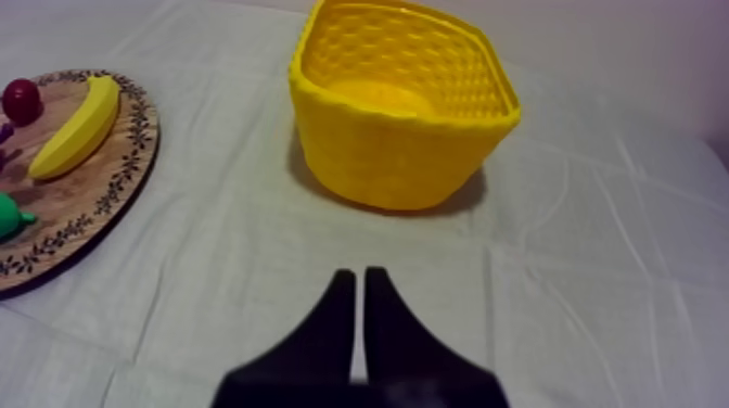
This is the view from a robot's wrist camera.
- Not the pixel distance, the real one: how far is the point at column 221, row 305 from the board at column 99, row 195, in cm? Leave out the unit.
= 14.6
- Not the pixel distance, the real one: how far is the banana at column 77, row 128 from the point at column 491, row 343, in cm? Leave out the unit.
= 39.0
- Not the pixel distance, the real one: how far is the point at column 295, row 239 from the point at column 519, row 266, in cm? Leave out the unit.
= 18.7
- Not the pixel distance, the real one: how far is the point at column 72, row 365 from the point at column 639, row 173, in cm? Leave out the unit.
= 64.4
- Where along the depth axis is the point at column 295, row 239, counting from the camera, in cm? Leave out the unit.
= 31.9
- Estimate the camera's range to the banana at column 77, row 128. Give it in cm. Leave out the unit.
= 30.2
